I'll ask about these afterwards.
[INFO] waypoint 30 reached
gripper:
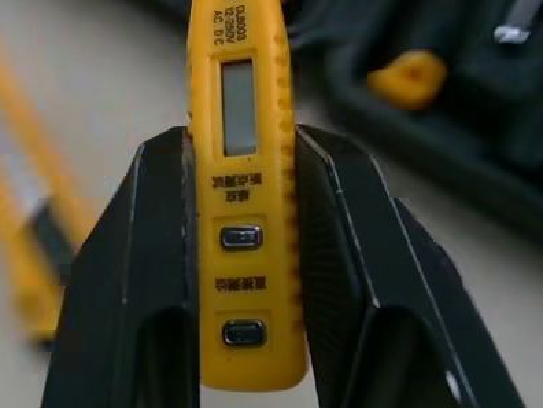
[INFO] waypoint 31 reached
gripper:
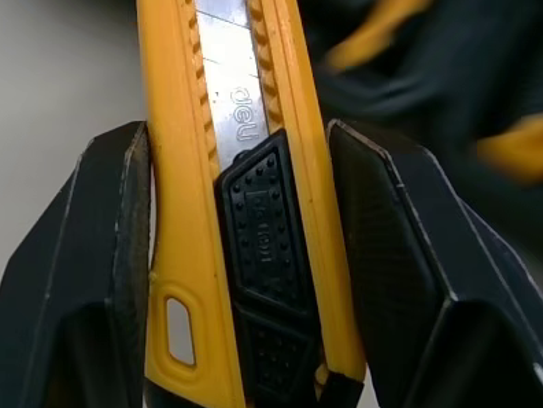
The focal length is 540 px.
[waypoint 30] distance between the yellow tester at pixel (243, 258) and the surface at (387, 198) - 2.4 cm
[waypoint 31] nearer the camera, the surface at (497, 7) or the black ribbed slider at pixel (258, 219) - the black ribbed slider at pixel (258, 219)
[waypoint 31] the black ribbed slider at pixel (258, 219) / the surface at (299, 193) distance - 0.8 cm
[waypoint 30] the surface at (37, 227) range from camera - 16.9 cm
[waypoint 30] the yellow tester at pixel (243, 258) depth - 8.2 cm
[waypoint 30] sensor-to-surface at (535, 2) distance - 20.6 cm
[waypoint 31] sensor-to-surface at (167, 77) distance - 10.1 cm
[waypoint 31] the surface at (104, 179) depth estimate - 7.2 cm
